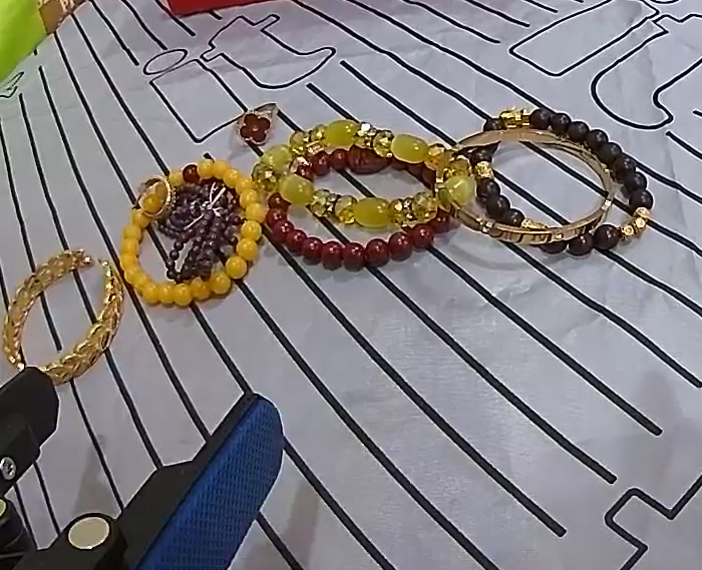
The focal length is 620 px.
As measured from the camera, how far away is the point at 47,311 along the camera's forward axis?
0.234 metres

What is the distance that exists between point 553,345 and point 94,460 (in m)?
0.149

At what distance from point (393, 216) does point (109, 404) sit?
0.382 ft

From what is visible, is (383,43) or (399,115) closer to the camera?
(399,115)

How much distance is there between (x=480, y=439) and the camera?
15.7cm

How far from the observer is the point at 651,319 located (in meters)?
0.161

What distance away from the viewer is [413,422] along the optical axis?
0.166 m

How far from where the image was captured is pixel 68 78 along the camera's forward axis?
350 millimetres

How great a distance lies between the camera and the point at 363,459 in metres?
0.164

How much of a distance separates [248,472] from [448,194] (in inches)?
4.74

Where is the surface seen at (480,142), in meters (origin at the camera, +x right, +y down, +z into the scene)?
(0.047, -0.052, 0.220)

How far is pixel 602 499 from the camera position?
0.137 meters

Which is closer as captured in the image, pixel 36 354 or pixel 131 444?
pixel 131 444

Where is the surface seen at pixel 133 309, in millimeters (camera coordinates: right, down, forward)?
(-81, 10, 221)

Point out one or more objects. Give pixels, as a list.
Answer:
- small ring (256, 126)
- gold cuff bracelet (63, 316)
- gold bangle (566, 184)
- yellow bead bracelet (190, 229)

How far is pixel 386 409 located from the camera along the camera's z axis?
0.559ft

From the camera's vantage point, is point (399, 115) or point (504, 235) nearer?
point (504, 235)

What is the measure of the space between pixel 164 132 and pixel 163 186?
0.161 ft
